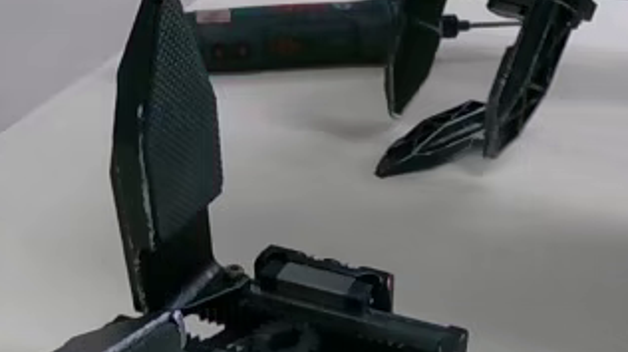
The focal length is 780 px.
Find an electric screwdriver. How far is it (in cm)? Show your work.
Position in the image: (291, 36)
Edge pixels: (294, 5), (298, 68)
Size in the image = sqrt((298 - 294)^2 + (68 - 5)^2) = 63 px
Actual size: about 3.6 cm
Distance from the camera = focal length * actual size / size in the image = 780 * 3.6 / 63 = 44.6 cm
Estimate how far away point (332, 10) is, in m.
0.455
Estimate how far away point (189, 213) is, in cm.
16.9
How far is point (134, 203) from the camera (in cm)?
15.7
